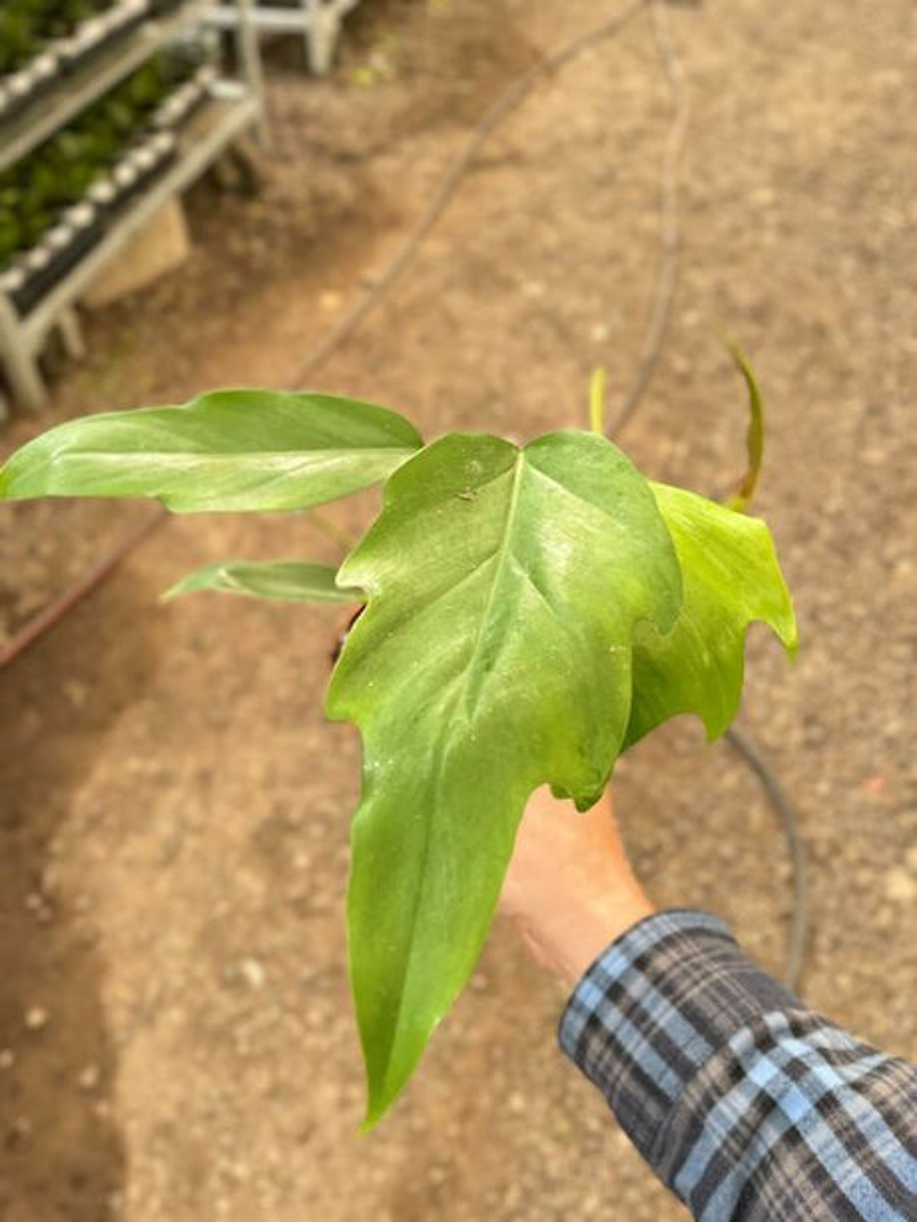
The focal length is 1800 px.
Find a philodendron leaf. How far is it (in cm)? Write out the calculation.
Position in the image: (483, 696)
Edges: (369, 1121), (561, 433)
Apparent size = √((561 − 369)² + (1121 − 433)²) = 714 px
True size ≈ 25.3 cm
Depth = focal length × true size ÷ apparent size = 1800 × 25.3 ÷ 714 = 63.8 cm
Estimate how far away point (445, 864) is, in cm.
61.1
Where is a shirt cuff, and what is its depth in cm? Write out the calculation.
Position in the image: (662, 1013)
Edges: (603, 1093), (726, 925)
Apparent size = √((726 − 603)² + (1093 − 925)²) = 208 px
True size ≈ 9.5 cm
Depth = focal length × true size ÷ apparent size = 1800 × 9.5 ÷ 208 = 82.2 cm
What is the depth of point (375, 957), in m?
0.606
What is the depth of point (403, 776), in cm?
62.1
